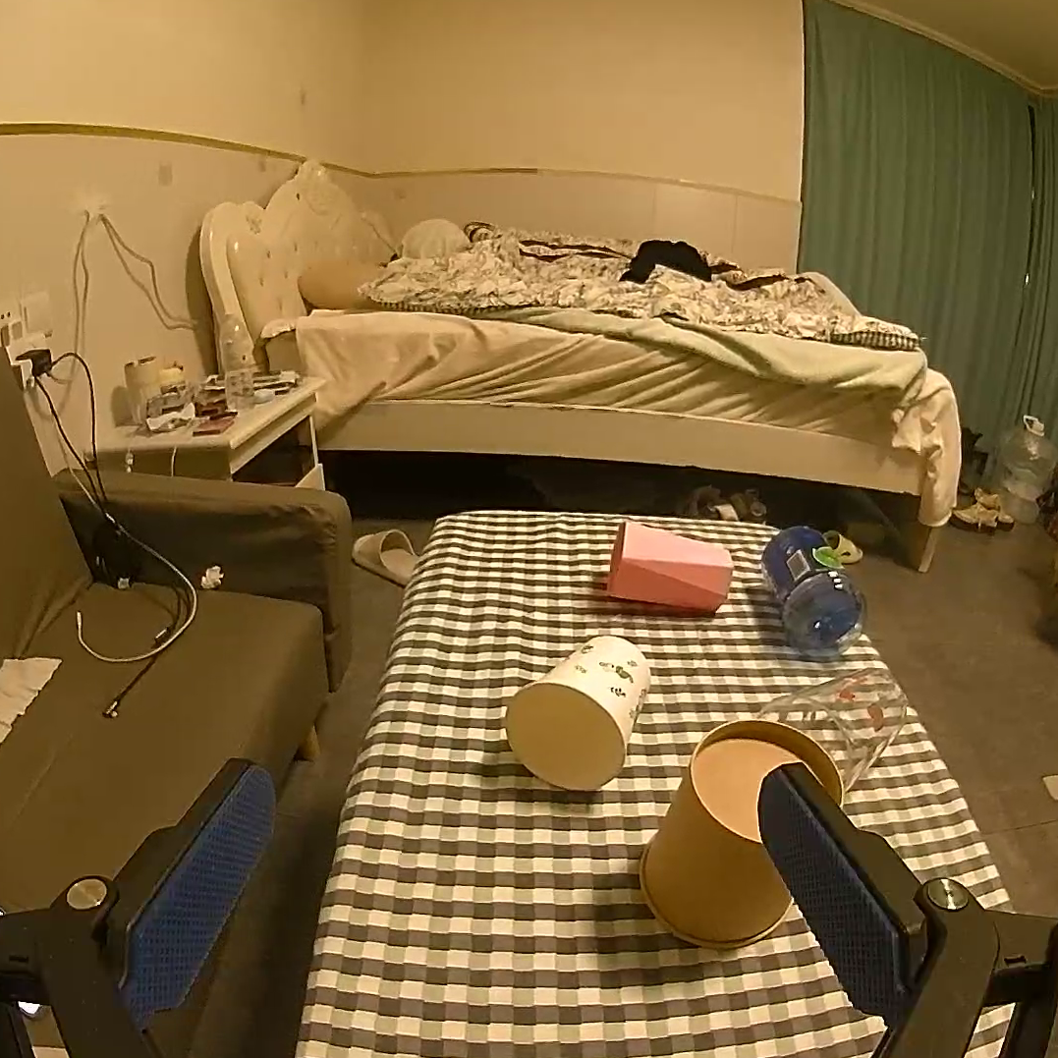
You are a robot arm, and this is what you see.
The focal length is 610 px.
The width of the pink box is 2 in.
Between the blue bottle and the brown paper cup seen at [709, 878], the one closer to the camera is the brown paper cup.
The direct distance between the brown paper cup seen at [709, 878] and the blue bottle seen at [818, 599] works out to 11 in.
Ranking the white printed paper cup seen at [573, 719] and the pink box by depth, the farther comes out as the pink box.
